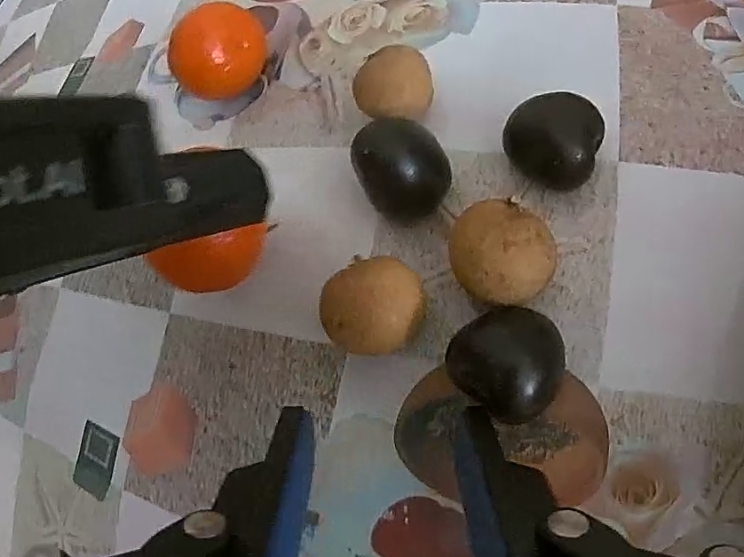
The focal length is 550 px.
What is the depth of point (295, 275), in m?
0.16
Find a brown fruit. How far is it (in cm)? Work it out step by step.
Position in the image: (502, 247)
Edges: (449, 251), (557, 251)
Size in the image = 557 - 449 = 108 px
Physical size ~ 2.5 cm
Depth = focal length * physical size / size in the image = 550 * 2.5 / 108 = 12.7 cm
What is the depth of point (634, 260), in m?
0.13
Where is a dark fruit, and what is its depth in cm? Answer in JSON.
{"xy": [551, 139], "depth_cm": 12.7}
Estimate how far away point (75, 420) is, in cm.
17.3
